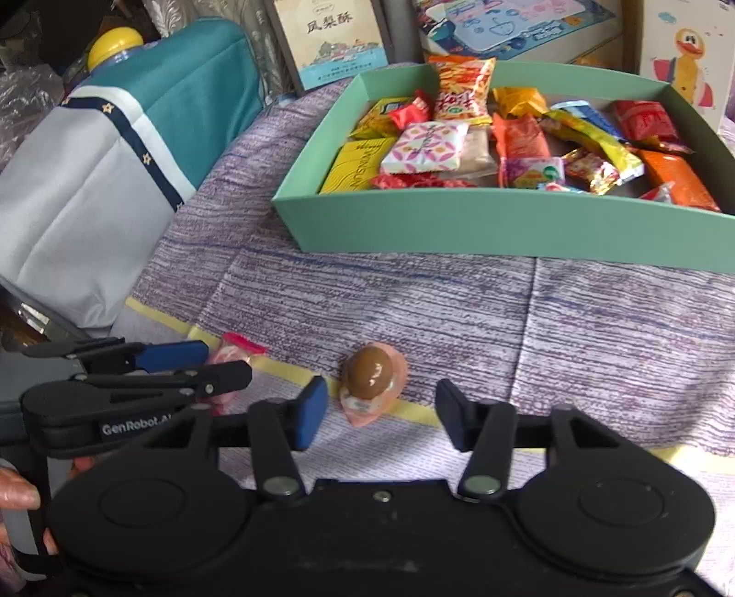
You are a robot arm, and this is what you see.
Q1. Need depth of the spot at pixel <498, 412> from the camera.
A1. Roughly 85 millimeters

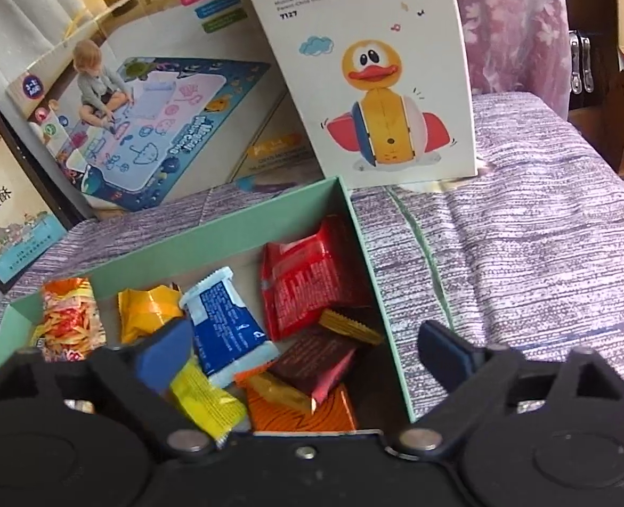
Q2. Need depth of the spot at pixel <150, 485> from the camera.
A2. Roughly 46 millimeters

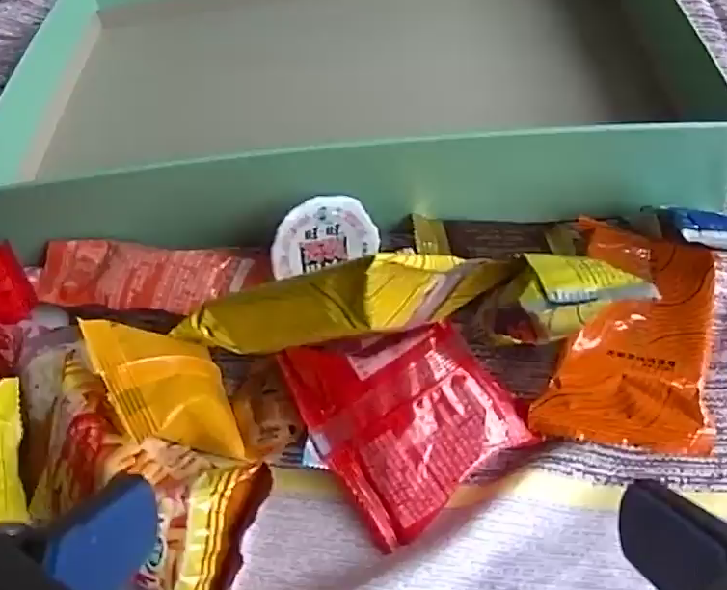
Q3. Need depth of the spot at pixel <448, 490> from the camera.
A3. Roughly 247 millimeters

